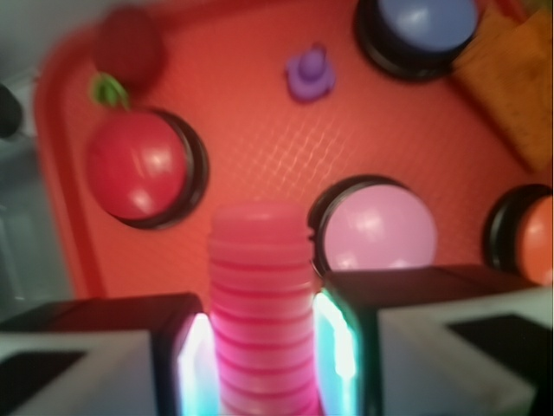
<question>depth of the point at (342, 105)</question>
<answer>Roughly 20.3 cm.</answer>
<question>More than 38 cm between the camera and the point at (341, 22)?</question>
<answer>No.</answer>
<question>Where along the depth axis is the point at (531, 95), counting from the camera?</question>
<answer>Roughly 18.7 cm.</answer>
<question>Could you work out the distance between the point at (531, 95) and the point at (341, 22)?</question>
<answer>Roughly 15.2 cm.</answer>
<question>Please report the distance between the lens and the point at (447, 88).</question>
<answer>Roughly 20.0 cm.</answer>
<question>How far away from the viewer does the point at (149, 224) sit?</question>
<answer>Roughly 19.4 cm.</answer>
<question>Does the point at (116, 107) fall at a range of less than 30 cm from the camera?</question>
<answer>Yes.</answer>
